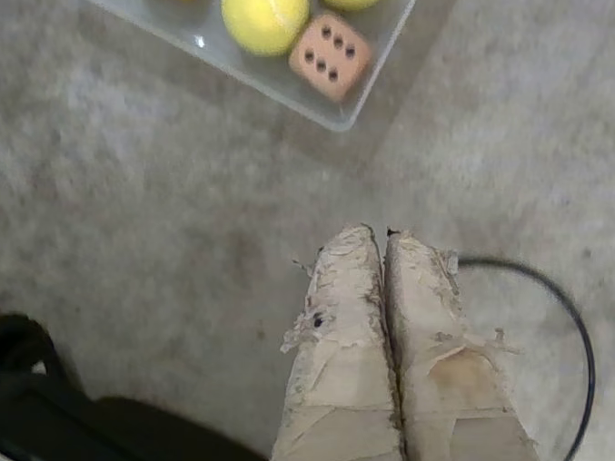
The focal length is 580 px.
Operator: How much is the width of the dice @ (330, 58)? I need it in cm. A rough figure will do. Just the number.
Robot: 5
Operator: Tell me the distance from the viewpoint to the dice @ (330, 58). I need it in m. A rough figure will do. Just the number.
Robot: 0.42
